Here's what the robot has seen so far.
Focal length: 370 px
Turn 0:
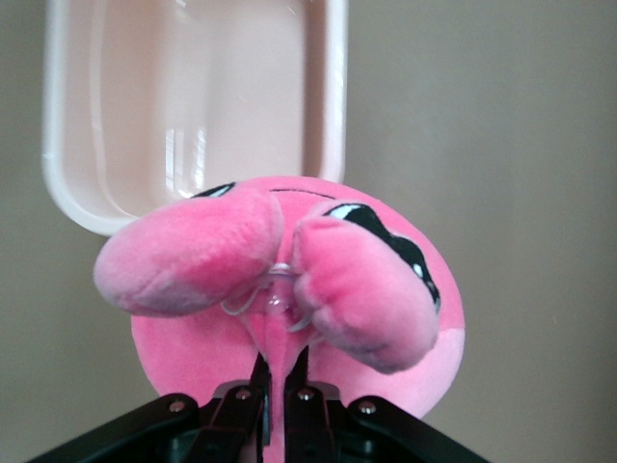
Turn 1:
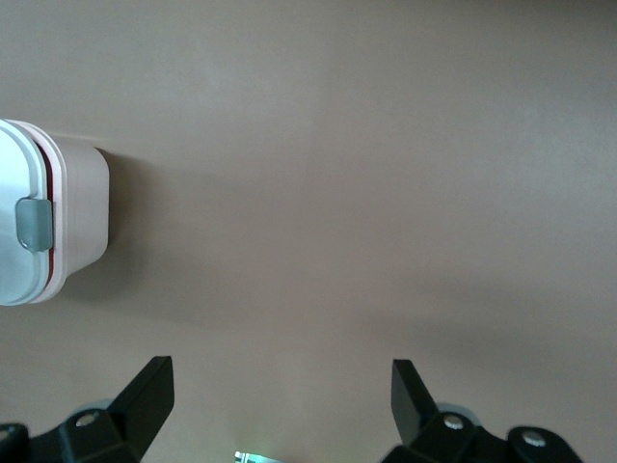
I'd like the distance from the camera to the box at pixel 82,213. It's about 51.3 centimetres away.
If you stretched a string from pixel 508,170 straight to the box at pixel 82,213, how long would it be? I get 60.8 centimetres.
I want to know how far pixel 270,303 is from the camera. The depth is 61.0 centimetres.
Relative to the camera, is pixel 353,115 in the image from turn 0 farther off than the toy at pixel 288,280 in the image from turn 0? Yes
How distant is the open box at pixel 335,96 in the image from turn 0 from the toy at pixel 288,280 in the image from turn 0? Somewhere around 18.9 centimetres.
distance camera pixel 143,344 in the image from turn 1 64.7 centimetres.
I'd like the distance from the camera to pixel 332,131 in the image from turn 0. Approximately 28.5 centimetres.
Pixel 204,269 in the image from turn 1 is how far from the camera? Roughly 61.1 centimetres from the viewpoint.
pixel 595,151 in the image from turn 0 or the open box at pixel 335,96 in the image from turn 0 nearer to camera Pretty sure it's the open box at pixel 335,96 in the image from turn 0.
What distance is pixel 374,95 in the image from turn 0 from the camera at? Depth: 40.9 centimetres.
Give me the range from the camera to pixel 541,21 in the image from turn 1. Close to 50.0 centimetres.
